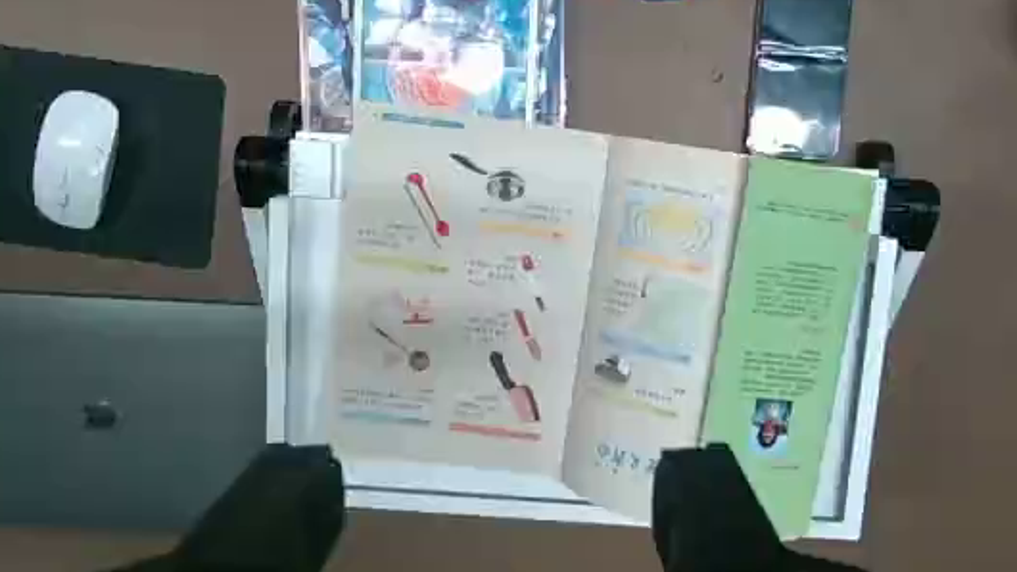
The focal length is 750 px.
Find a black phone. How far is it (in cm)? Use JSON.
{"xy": [803, 14], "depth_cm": 58.9}
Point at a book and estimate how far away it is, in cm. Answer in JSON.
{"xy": [561, 298], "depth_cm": 49.4}
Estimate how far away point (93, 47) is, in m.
0.601
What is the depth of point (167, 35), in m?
0.600
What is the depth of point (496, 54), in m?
0.587
